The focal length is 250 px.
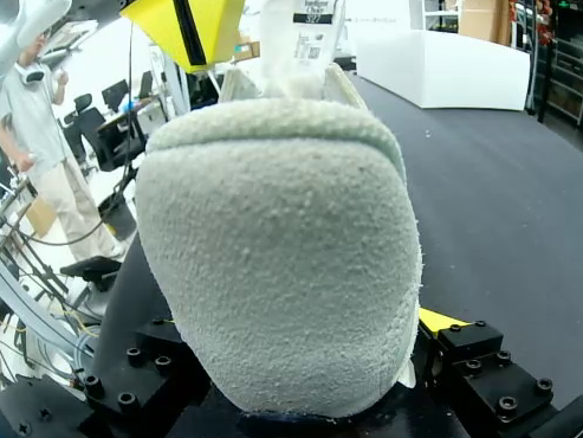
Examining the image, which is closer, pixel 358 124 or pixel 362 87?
pixel 358 124

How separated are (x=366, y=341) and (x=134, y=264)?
212 millimetres

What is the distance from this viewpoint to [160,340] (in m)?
0.067

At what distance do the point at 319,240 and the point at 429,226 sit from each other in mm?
150

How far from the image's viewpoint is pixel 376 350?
0.052m

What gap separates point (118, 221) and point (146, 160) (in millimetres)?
1829

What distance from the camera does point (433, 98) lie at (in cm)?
34.5

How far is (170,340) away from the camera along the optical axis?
6.7 cm

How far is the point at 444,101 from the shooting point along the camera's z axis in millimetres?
347

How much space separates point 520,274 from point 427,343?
0.359 feet

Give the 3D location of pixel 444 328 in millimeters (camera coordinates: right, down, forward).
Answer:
(51, 38, 68)

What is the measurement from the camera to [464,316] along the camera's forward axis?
0.347 ft

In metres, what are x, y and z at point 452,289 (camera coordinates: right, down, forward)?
(0.093, 0.042, 0.121)

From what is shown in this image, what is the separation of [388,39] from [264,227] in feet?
1.741

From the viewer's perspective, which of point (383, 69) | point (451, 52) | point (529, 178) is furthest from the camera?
point (383, 69)

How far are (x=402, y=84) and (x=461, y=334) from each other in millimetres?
472

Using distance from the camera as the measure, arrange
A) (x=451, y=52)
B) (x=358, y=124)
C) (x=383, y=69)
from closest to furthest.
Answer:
(x=358, y=124), (x=451, y=52), (x=383, y=69)

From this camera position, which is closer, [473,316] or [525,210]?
[473,316]

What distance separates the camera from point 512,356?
7.7cm

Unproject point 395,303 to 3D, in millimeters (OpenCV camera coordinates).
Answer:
(23, 19, 51)

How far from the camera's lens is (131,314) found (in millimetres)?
150

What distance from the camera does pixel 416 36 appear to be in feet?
0.936

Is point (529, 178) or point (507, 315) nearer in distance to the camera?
point (507, 315)
